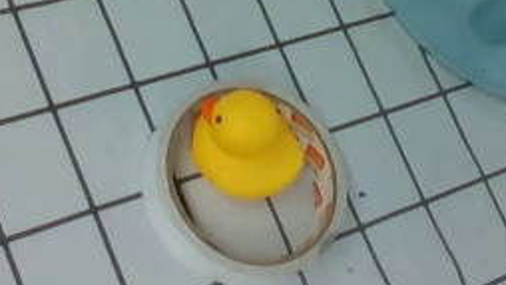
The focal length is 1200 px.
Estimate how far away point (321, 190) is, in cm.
55.3
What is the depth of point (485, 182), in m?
0.611
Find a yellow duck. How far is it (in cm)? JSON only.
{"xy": [248, 150], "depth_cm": 51.5}
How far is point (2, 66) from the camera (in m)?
0.518
